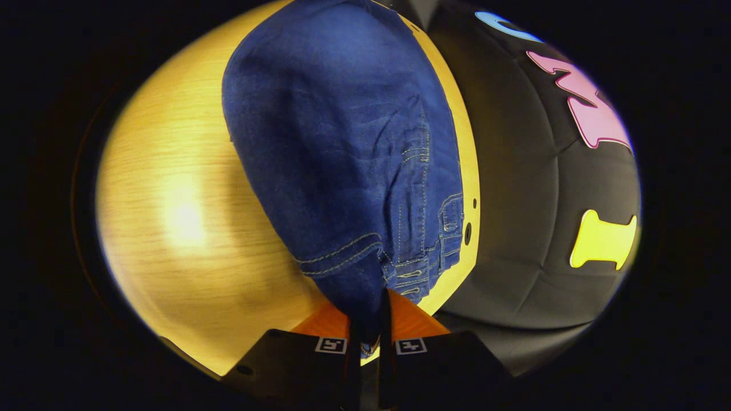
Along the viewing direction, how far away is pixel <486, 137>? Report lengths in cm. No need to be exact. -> About 40 cm.
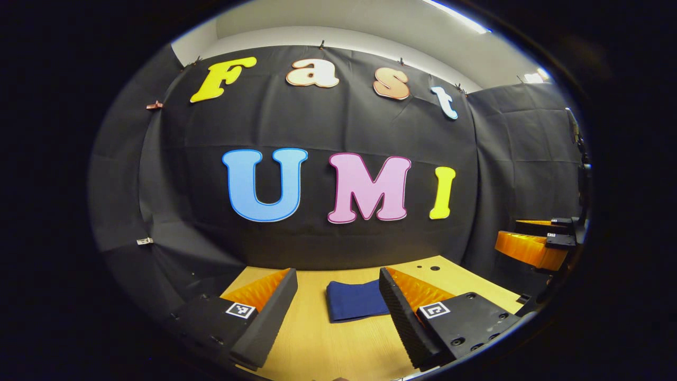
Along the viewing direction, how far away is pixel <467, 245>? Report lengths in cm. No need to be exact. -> About 86 cm.
